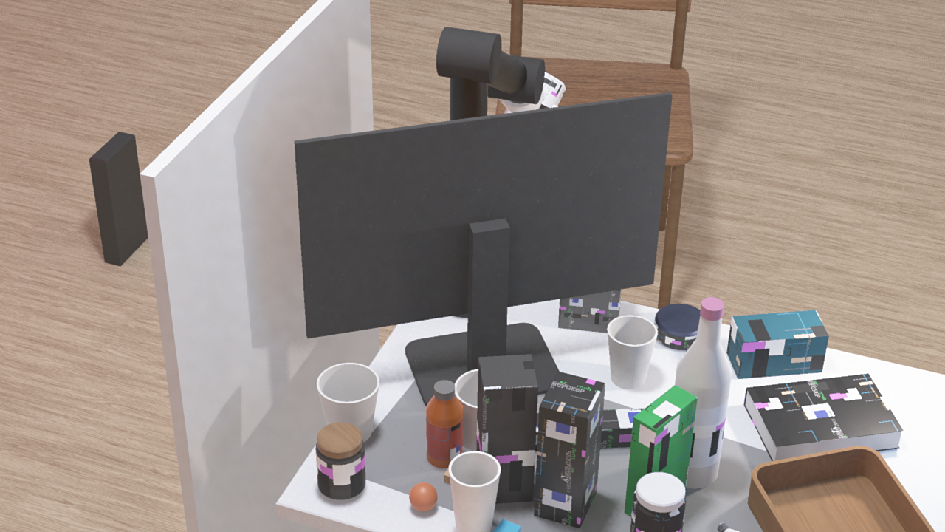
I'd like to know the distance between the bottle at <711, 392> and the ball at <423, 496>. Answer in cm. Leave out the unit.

42

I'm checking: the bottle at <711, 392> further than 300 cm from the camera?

No

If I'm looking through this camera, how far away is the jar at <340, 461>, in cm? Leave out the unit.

216

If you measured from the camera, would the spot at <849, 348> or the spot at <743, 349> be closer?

spot at <743, 349>

